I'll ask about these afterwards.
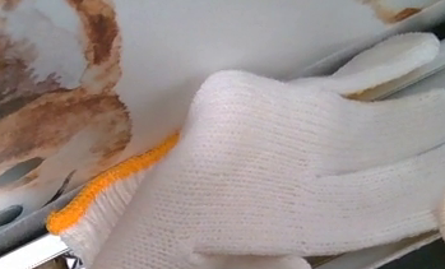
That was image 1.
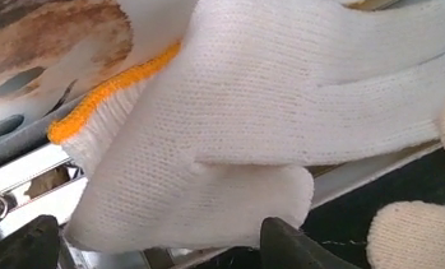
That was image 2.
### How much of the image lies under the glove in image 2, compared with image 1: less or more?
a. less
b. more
b

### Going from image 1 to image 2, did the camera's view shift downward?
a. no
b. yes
b

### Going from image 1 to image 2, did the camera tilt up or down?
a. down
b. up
a

